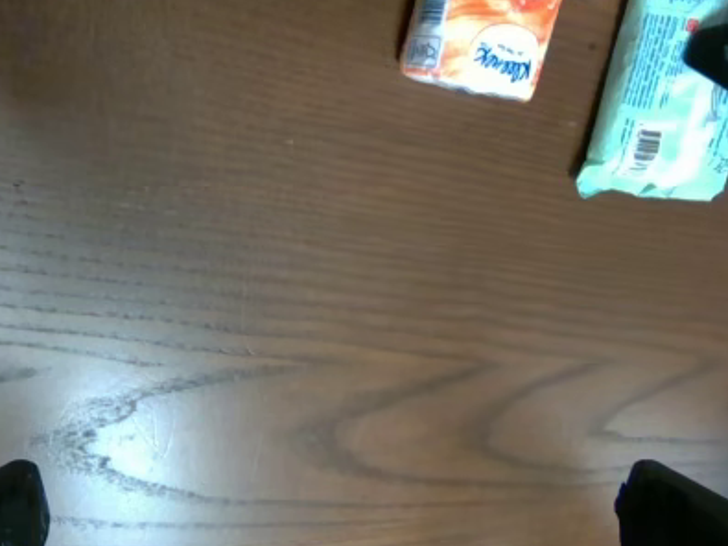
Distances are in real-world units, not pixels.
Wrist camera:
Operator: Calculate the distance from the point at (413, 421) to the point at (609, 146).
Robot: My estimate is 0.163 m.
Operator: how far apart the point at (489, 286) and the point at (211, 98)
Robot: Around 0.165 m, point to point.
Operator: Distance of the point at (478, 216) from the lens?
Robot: About 0.290 m.
